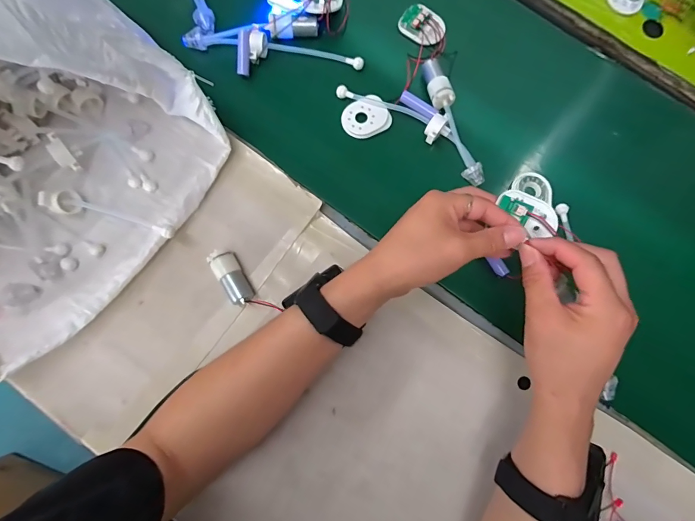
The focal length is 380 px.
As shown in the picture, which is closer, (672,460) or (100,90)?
(672,460)

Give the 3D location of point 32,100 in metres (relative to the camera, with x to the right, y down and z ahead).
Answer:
(-0.335, -0.170, 0.415)

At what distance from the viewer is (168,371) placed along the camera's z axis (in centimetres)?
39.6

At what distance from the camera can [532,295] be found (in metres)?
0.30

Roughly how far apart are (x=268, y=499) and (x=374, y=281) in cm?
25.7

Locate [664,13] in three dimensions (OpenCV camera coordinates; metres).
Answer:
(0.429, -0.333, 0.501)

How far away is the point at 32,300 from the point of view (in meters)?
0.41

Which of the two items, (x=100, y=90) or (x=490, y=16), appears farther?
(x=490, y=16)

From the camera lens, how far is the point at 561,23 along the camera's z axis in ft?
1.67

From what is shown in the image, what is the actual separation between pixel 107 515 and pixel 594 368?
350 mm

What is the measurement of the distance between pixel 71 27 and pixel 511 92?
22.60 inches

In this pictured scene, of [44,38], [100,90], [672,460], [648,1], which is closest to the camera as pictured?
[44,38]

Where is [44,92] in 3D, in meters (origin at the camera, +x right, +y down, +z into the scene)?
(-0.314, -0.175, 0.405)

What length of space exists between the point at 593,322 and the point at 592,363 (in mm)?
30

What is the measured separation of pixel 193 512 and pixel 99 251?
28.5 centimetres

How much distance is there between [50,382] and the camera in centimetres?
39.2

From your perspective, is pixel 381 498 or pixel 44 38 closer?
pixel 44 38

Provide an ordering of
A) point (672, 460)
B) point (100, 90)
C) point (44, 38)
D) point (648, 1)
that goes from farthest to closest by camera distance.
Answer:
point (648, 1)
point (100, 90)
point (672, 460)
point (44, 38)

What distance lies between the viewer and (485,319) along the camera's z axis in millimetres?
408

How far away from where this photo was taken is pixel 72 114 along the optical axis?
1.480 feet

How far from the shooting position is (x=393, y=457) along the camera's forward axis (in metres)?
0.38

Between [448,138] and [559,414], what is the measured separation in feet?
1.04

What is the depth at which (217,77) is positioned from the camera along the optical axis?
0.51 meters
